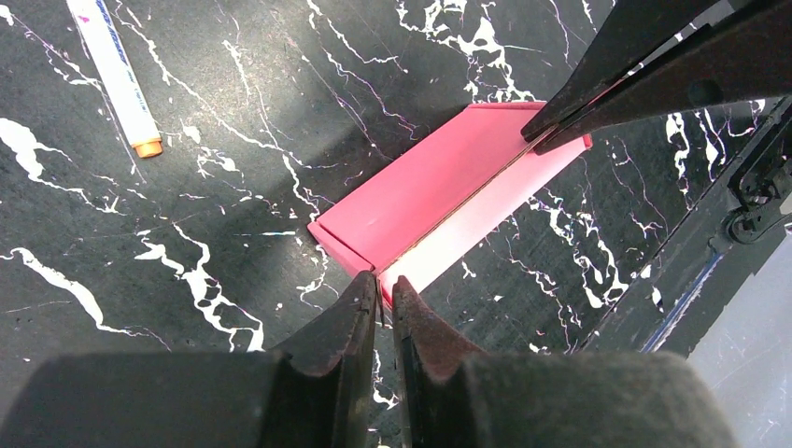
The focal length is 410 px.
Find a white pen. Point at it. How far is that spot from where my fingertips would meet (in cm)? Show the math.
Where the fingertips would meet: pixel (382, 276), depth ≈ 14.9 cm
White pen: pixel (149, 144), depth ≈ 18.4 cm
Forward = object depth − fingertip depth = 18.4 − 14.9 = 3.5 cm
Right of the fingertips ≈ -10.7 cm
Down from the fingertips ≈ -5.6 cm
Straight-line distance = √(forward² + right² + down²) = √(3.5² + (-10.7)² + (-5.6)²) = 12.6 cm
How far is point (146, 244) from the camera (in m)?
0.20
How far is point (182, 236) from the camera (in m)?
0.20
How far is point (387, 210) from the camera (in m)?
0.19
